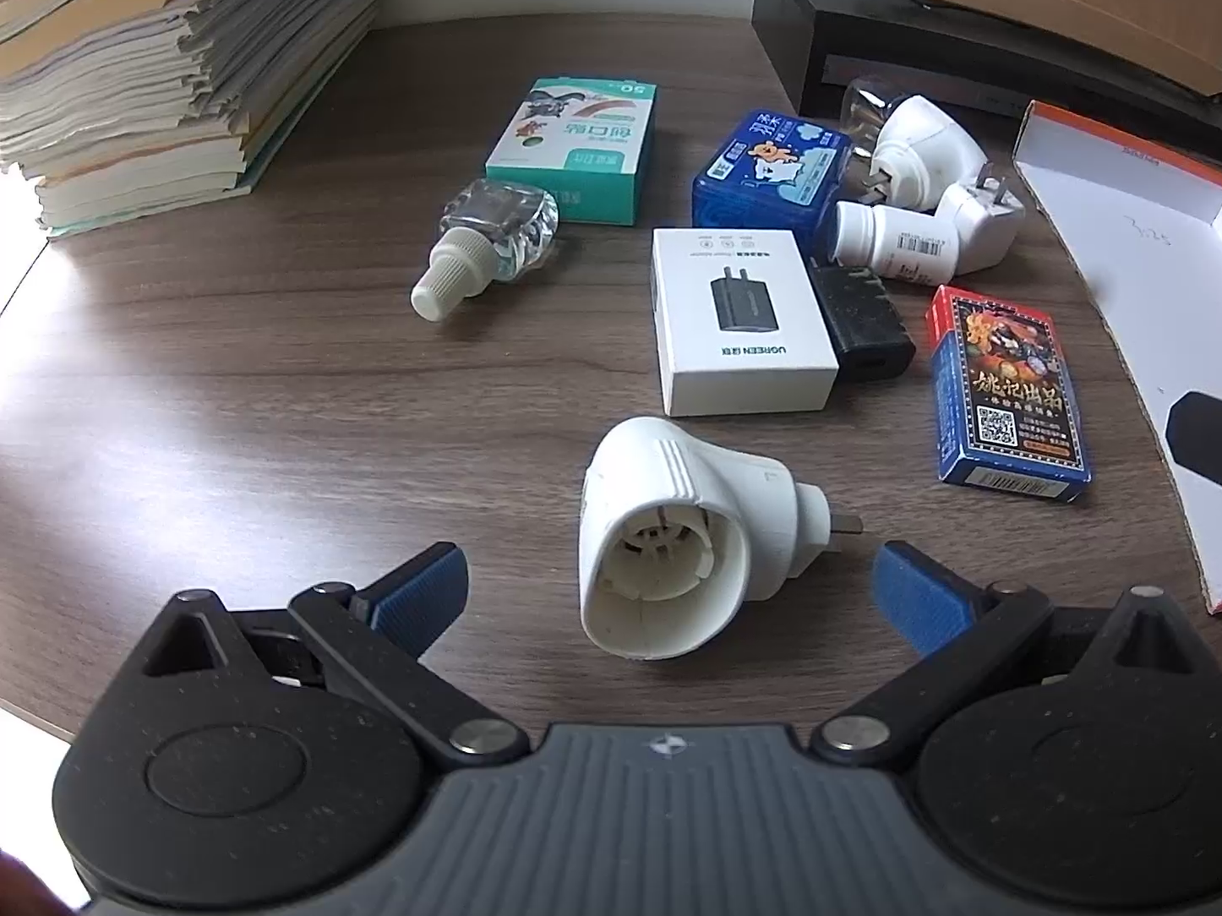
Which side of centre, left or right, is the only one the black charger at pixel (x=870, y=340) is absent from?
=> left
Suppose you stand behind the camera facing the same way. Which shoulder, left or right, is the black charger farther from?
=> left
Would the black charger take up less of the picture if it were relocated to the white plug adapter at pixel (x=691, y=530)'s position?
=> no
